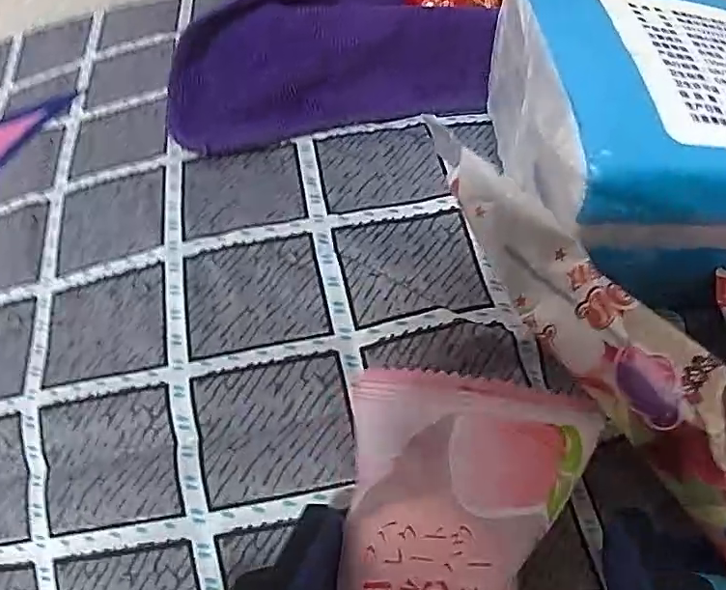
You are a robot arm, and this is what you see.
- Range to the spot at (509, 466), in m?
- approximately 0.105 m
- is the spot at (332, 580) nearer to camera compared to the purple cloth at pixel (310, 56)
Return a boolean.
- true
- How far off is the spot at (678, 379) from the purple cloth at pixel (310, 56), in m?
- approximately 0.138 m
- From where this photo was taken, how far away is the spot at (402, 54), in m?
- approximately 0.177 m
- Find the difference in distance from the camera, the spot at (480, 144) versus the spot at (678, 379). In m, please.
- approximately 0.080 m
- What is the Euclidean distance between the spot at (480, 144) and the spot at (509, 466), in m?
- approximately 0.114 m
